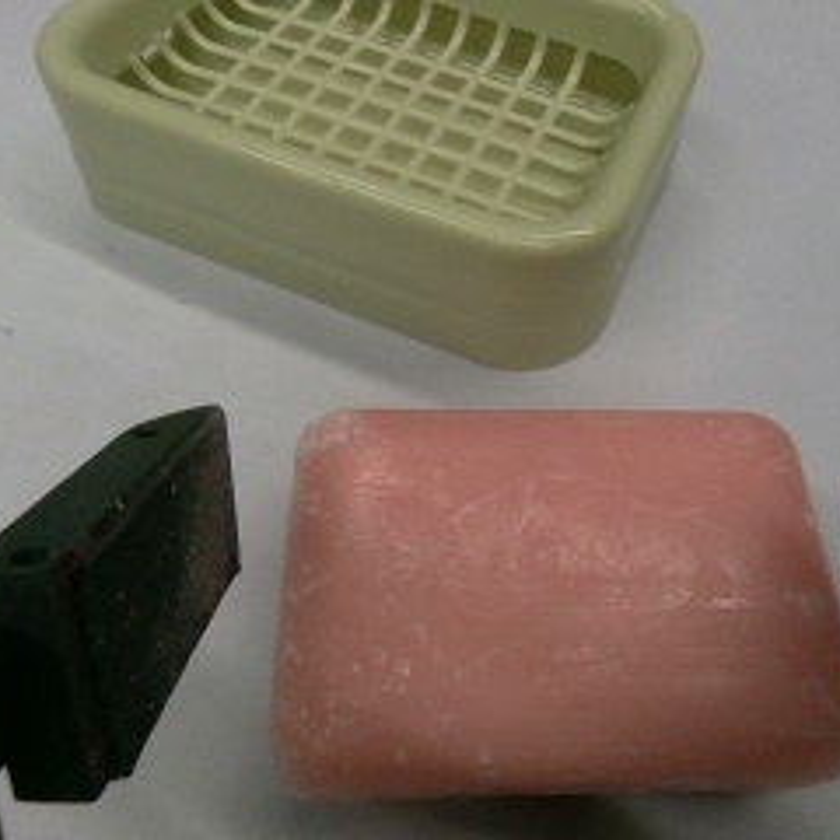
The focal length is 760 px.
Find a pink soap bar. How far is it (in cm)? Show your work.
Location: (565, 624)
Edge pixels: (285, 605), (838, 605)
Apparent size = 838 − 285 = 553 px
Actual size ≈ 7.3 cm
Depth = focal length × actual size ÷ apparent size = 760 × 7.3 ÷ 553 = 10.0 cm
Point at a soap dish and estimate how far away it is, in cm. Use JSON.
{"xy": [400, 152], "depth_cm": 16.2}
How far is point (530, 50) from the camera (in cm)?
17.6
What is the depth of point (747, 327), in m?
0.161
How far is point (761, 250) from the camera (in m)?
0.172
